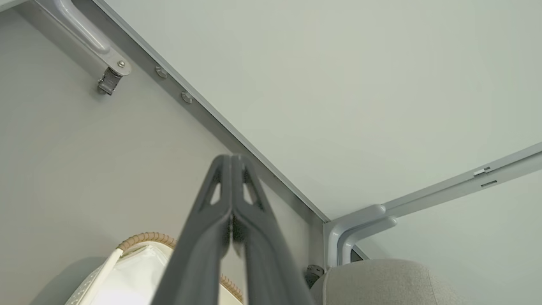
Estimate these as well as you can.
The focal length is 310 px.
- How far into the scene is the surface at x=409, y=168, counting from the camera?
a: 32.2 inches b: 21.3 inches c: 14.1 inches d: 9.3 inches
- a
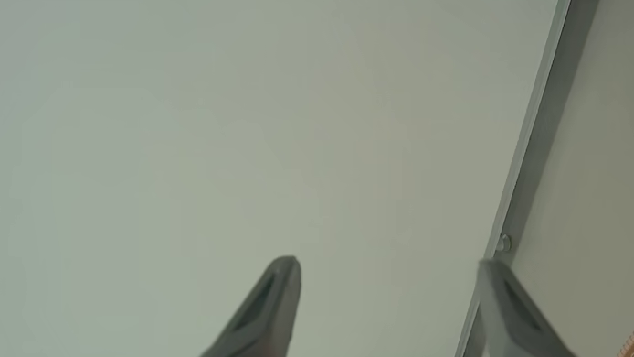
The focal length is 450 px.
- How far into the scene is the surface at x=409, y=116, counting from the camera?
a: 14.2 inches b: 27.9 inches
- b
